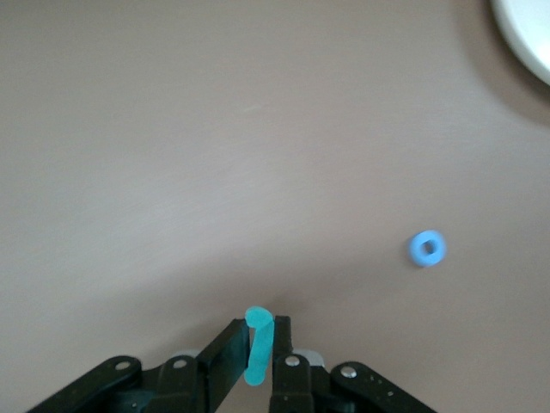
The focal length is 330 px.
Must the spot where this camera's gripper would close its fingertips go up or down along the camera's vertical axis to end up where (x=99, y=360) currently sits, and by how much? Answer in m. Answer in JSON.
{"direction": "down", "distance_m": 0.031}

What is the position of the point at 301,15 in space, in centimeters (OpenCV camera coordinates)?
(1.8, -14.7, 25.1)

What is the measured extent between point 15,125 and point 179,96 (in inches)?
4.08

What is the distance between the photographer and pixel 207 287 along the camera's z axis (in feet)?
0.72

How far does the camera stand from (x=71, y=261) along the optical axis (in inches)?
8.15

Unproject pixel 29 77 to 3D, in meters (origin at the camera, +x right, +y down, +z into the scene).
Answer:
(-0.161, -0.086, 0.214)

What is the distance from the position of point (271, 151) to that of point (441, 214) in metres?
0.14

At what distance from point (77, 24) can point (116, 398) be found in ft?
0.78

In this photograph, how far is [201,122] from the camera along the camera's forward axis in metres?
0.23

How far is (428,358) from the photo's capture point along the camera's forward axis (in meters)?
0.24

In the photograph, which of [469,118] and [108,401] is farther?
[469,118]

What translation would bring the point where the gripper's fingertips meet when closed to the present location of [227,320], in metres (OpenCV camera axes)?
(-0.023, 0.010, 0.054)

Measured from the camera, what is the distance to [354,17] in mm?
259

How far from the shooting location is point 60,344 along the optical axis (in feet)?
0.66

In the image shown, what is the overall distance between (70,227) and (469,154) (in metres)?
0.29

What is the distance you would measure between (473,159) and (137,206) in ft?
0.84

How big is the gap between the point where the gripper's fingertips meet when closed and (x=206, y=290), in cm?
6.6

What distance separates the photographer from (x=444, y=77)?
267 mm

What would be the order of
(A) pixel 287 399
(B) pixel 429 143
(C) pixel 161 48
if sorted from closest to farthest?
1. (A) pixel 287 399
2. (C) pixel 161 48
3. (B) pixel 429 143

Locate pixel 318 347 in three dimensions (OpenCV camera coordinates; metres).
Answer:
(0.028, 0.093, 0.227)

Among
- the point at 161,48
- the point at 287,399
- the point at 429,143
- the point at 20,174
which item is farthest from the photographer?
the point at 429,143

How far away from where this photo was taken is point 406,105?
0.849 ft

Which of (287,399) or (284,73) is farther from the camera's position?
(284,73)

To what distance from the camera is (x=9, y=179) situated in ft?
0.68

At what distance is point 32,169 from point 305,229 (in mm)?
181

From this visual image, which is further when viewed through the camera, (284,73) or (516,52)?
(516,52)

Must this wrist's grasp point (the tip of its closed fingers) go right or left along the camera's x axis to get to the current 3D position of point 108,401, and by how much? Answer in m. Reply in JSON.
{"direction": "left", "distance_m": 0.040}
